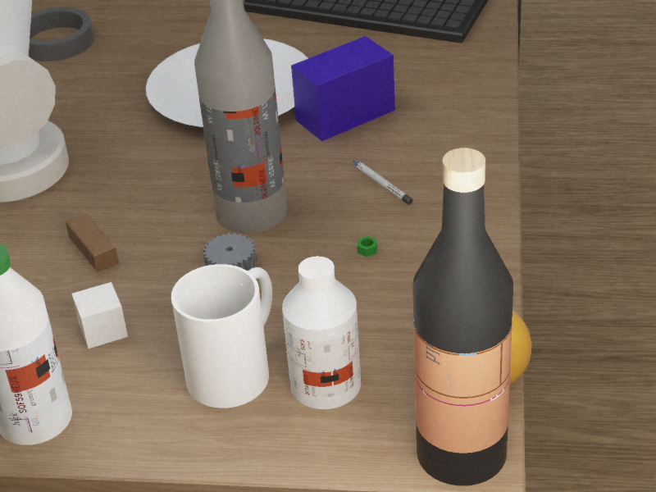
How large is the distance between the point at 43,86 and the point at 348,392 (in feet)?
1.612

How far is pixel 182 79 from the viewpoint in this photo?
62.84 inches

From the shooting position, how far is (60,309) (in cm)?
128.8

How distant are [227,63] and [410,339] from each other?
312mm

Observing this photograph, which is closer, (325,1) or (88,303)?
(88,303)

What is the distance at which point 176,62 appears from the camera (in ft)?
5.294

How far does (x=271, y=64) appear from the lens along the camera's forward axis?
4.171 ft

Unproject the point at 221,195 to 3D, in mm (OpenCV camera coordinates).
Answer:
(-108, -51, 1345)

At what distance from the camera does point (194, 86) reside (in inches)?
62.51

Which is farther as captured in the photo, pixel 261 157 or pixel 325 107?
pixel 325 107

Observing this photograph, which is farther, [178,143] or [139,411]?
[178,143]

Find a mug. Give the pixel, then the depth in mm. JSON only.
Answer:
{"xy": [225, 343], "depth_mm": 1123}

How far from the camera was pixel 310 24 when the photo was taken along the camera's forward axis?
1.697 m

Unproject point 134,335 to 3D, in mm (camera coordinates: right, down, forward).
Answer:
(-183, 85, 1252)

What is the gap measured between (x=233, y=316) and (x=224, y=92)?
0.255 metres

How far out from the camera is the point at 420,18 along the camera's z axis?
165.8cm

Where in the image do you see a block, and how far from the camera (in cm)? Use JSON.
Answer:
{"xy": [343, 88], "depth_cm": 146.5}

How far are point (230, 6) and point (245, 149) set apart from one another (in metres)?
0.148

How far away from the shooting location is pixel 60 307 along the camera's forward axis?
1.291 m
